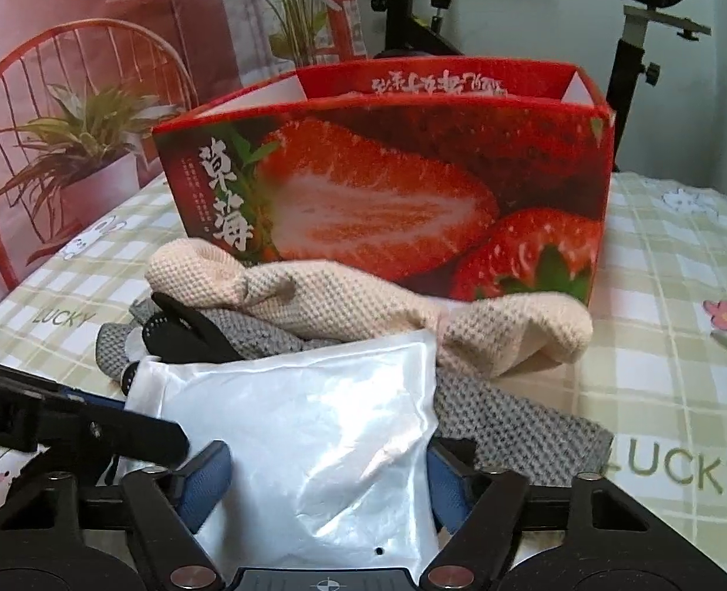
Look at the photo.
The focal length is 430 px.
Q1. Compute the depth of the checked bedsheet @ [696, 405] in camera coordinates. Measure in m. Round it. Digits only.
A1. 0.18

Q2. Give me the range from the camera to the grey knit cloth @ [514, 435]. Measure in m. Round it. Digits only.
A2. 0.16

Q3. Which is nearer to us in this shot, the white plastic packet @ [320, 423] or the printed red chair @ [50, 111]?
A3. white plastic packet

Q4. What's the distance from my viewpoint to pixel [640, 480], in m? Round it. Digits only.
A4. 0.16

Q5. How far does the camera sit from pixel [484, 319], in m? Round it. Digits only.
A5. 0.18

Q6. What's the distance between the beige knit cloth @ [344, 299] and the grey knit cloth @ [514, 435], in m? Round it. Digits only.
A6. 0.11

Q7. What distance is the tall red strawberry box @ [403, 188] from the camera at, in m? Round it. Digits only.
A7. 0.25

